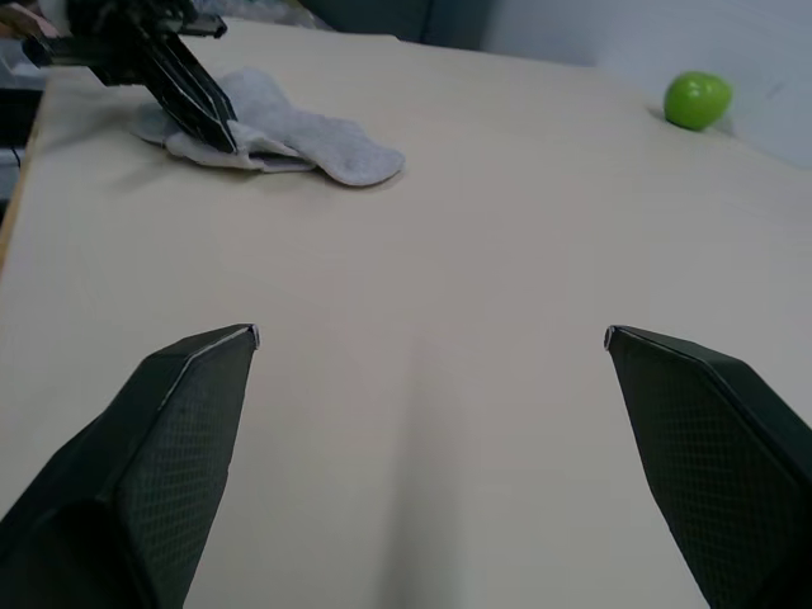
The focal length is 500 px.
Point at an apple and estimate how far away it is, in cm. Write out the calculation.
Position in the image: (698, 95)
Endpoints: (668, 91), (726, 110)
Size in pixels = sqrt((726 - 668)**2 + (110 - 91)**2) = 61 px
Real size ~ 7.7 cm
Depth = focal length * real size / size in pixels = 500 * 7.7 / 61 = 63.1 cm
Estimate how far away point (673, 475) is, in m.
0.077
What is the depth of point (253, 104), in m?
0.366
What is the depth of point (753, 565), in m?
0.061
